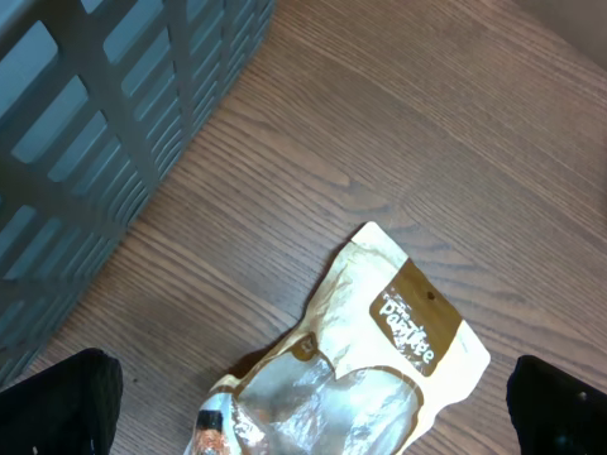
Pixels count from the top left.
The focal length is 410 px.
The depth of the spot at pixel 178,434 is 294 mm.
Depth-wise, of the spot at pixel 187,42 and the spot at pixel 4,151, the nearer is the spot at pixel 4,151.
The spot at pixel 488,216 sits 363 mm from the camera.
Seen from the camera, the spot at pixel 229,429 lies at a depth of 272 mm.
